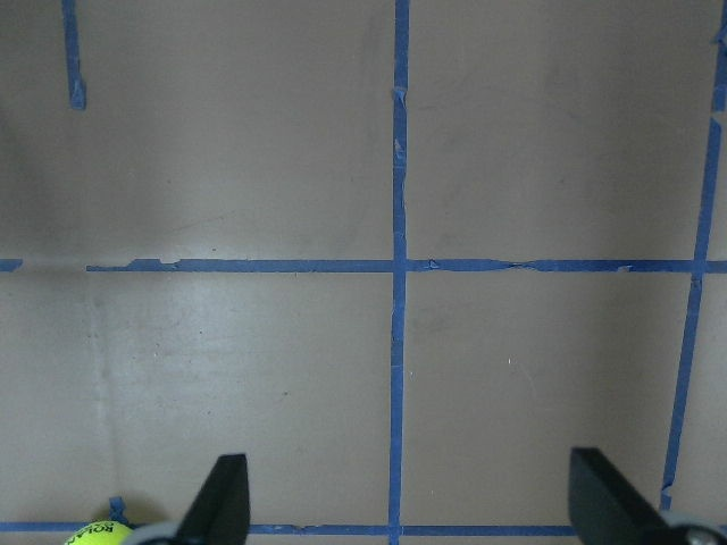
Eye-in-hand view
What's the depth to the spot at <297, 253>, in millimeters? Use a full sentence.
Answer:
From where the picture was taken, the spot at <297, 253> is about 416 mm away.
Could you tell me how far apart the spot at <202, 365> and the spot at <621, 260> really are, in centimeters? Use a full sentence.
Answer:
The vector from the spot at <202, 365> to the spot at <621, 260> has a length of 35.0 cm.
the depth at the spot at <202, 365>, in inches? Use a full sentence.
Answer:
The estimated depth of the spot at <202, 365> from the camera is 17.1 in.
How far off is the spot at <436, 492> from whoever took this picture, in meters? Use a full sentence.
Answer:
The spot at <436, 492> sits 0.458 m from the camera.
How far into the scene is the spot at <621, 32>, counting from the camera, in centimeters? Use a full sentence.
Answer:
The spot at <621, 32> has a depth from the camera of 38.2 cm.
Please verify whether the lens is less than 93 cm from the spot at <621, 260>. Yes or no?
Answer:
yes
